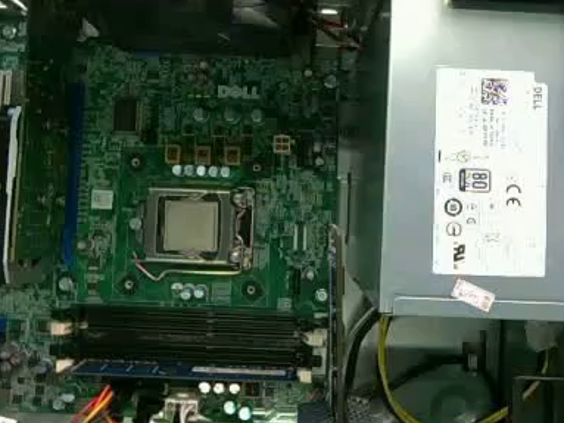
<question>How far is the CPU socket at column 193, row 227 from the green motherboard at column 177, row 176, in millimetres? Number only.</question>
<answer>33</answer>
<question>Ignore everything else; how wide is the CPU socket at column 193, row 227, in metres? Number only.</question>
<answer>0.045</answer>
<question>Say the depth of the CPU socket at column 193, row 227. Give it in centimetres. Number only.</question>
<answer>35.4</answer>
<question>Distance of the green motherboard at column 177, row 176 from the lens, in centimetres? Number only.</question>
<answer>35.8</answer>
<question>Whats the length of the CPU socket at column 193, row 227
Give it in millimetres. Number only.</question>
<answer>66</answer>
